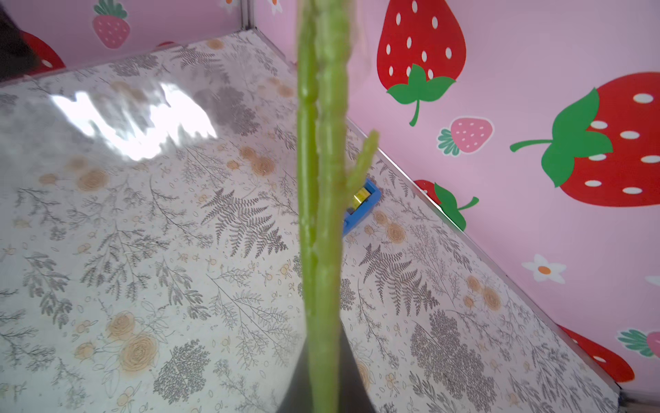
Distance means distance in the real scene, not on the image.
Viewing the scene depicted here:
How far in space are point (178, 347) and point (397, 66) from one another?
57.0 centimetres

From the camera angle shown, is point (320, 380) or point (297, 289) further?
point (297, 289)

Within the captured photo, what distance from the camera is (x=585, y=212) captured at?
0.366 meters

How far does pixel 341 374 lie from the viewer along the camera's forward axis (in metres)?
0.066

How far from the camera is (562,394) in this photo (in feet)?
1.318

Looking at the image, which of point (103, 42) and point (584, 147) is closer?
point (584, 147)

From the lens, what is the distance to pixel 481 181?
455 mm

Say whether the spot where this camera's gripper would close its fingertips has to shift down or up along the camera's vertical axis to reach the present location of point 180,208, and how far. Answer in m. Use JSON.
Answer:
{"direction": "up", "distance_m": 0.042}

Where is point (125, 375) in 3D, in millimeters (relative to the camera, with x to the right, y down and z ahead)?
(-243, 195, 280)

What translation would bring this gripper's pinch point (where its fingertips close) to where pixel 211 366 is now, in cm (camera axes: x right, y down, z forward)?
(-15.2, 15.0, 20.9)

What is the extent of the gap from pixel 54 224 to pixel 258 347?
336 mm

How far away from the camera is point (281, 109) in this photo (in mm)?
544

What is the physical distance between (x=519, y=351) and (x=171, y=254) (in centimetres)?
61.8

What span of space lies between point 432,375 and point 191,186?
0.496 m

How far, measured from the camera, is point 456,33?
1.220ft

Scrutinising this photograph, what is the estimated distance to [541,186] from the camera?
390 mm

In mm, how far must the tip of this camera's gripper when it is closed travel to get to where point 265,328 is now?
286

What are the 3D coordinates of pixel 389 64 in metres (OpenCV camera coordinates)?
(0.129, -0.262, 0.472)

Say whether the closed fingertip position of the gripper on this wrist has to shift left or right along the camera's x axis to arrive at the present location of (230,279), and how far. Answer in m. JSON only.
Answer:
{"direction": "left", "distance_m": 0.148}

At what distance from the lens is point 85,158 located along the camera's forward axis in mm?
383

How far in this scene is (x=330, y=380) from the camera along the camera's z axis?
69 millimetres

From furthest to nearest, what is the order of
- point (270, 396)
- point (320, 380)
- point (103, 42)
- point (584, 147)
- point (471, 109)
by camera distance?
point (103, 42), point (471, 109), point (584, 147), point (270, 396), point (320, 380)

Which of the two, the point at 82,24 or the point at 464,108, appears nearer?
the point at 464,108

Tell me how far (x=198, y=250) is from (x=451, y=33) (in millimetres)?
521

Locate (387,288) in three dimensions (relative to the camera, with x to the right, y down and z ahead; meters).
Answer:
(0.109, 0.142, 0.411)

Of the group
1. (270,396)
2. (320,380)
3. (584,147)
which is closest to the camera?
(320,380)

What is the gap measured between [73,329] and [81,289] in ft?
0.148
